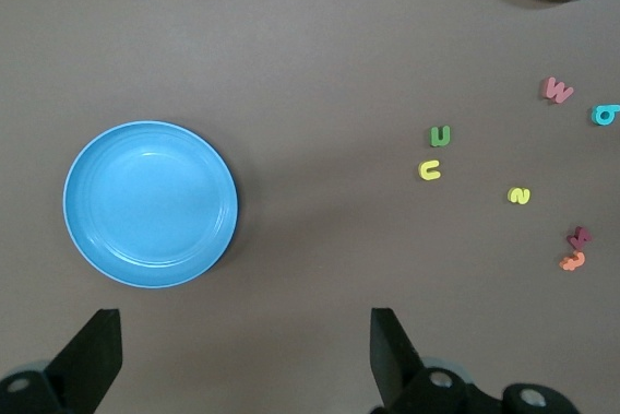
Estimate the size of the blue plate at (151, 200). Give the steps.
Physical size ≈ 19.7 cm
Edges: (63, 204), (237, 204)
Apparent size = 237 − 63 = 174 px
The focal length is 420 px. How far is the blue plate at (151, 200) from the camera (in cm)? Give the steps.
Distance from the camera = focal length × physical size ÷ apparent size = 420 × 19.7 ÷ 174 = 47.6 cm
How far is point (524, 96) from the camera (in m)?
0.516
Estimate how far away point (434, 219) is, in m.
0.534
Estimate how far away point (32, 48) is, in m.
0.475
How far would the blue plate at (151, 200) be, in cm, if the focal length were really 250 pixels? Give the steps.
Distance from the camera = focal length × physical size ÷ apparent size = 250 × 19.7 ÷ 174 = 28.3 cm
